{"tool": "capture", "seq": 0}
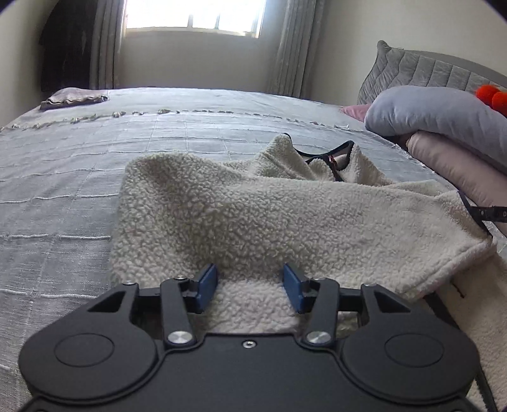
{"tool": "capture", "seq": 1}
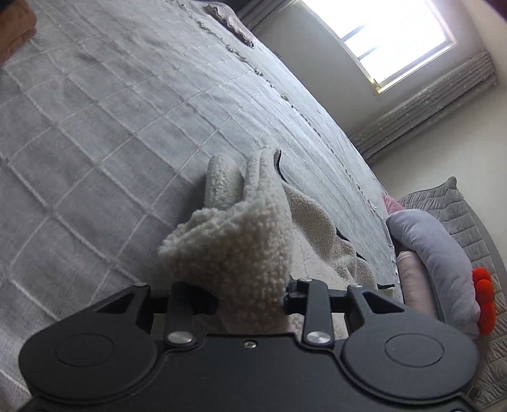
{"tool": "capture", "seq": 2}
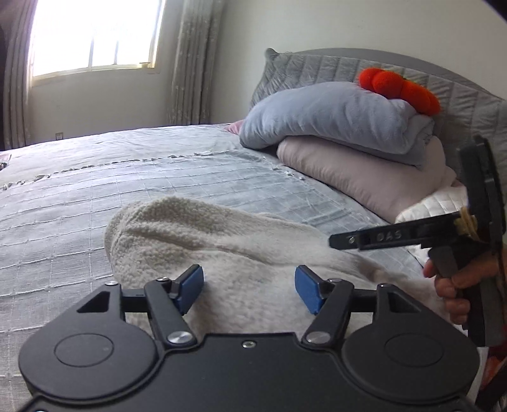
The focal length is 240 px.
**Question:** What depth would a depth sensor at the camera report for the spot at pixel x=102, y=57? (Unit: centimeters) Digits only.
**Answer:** 160.6

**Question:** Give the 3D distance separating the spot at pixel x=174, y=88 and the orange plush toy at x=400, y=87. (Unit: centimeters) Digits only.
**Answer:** 200.4

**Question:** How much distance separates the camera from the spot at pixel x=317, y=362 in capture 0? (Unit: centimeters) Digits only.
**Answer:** 5.0

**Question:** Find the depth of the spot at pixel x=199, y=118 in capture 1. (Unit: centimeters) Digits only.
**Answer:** 34.4

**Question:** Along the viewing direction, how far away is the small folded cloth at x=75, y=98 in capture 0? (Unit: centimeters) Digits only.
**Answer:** 67.5

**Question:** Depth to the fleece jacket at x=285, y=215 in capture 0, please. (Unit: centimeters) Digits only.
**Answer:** 18.5

